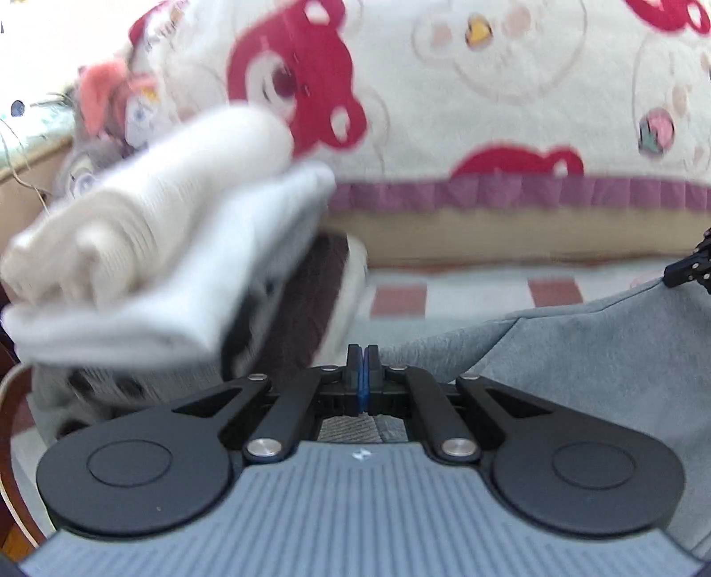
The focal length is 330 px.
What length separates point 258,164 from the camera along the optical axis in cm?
26.1

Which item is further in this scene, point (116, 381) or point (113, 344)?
point (116, 381)

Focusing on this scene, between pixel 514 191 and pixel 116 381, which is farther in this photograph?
pixel 514 191

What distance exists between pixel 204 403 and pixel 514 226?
43.3cm

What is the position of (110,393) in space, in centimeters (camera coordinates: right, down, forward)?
(-18.1, 8.2, 18.2)

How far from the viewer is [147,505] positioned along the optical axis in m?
0.039

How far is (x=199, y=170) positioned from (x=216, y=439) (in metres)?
0.187

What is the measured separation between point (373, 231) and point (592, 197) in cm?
31.7

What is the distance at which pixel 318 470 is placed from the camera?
0.057 metres

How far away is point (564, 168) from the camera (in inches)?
13.82

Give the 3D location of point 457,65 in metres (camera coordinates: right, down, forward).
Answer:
(0.118, -0.261, 0.327)

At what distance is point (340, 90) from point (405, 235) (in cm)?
21.8

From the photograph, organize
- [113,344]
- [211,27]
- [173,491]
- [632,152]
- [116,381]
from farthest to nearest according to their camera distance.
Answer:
[211,27] → [632,152] → [116,381] → [113,344] → [173,491]

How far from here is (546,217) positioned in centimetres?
39.3

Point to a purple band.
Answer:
(511, 195)

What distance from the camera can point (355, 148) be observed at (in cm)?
41.2

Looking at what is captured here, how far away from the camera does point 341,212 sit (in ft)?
1.531

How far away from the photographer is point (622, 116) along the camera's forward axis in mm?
286
